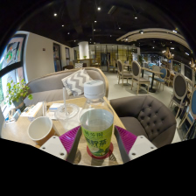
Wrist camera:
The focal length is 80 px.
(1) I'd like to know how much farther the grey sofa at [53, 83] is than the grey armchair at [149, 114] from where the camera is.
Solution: 0.74 meters
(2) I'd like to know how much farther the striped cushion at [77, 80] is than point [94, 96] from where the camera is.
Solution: 1.02 meters
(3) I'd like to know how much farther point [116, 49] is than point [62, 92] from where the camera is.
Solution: 4.02 meters
